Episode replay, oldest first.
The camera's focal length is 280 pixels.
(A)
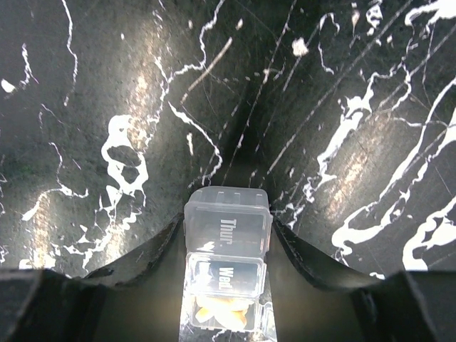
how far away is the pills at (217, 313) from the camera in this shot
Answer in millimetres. Roughly 151 millimetres.
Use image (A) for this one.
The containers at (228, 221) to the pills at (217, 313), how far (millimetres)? Roughly 58 millimetres.
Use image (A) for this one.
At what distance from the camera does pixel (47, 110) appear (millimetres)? Roughly 134 millimetres.
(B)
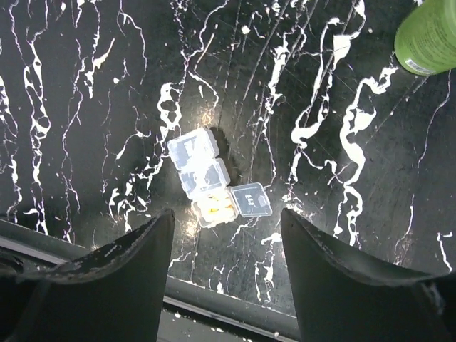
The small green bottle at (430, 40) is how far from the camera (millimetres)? Roughly 160 millimetres.
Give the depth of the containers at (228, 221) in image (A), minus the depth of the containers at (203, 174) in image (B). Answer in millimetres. -117 millimetres.
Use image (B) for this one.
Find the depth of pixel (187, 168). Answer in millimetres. Roughly 250 millimetres.
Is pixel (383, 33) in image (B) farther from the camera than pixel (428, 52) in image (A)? Yes.
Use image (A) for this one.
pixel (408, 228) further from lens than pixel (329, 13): Yes.
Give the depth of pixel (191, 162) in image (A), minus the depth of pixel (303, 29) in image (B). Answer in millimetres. -85 millimetres.
